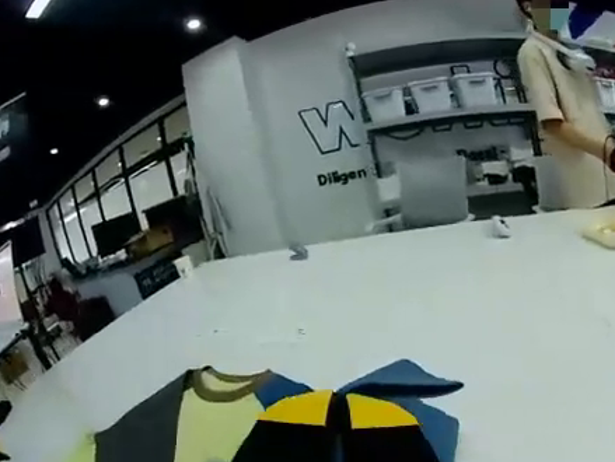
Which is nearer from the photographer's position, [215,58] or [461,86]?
[461,86]

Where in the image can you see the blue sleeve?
(416, 398)

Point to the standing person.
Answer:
[570,118]

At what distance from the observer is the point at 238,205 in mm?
2784

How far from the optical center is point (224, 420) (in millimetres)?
307

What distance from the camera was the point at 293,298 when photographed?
649mm

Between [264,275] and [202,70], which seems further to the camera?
[202,70]

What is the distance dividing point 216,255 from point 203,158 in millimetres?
972

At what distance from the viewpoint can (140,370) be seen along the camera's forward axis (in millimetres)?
469

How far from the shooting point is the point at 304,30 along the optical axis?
7.987ft

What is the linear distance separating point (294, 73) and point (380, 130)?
3.471 ft

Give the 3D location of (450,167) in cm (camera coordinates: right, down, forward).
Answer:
(84.4, -39.8, 160.3)

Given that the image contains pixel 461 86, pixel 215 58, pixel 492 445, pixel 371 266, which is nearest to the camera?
pixel 492 445

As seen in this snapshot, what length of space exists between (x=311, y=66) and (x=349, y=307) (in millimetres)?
2619

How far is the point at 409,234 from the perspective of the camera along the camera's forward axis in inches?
36.20

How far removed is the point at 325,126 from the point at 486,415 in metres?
2.683

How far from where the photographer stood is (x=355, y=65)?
203.7 centimetres

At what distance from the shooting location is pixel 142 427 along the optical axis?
11.68 inches

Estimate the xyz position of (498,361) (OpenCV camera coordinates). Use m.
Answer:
(0.232, 0.156, 0.282)
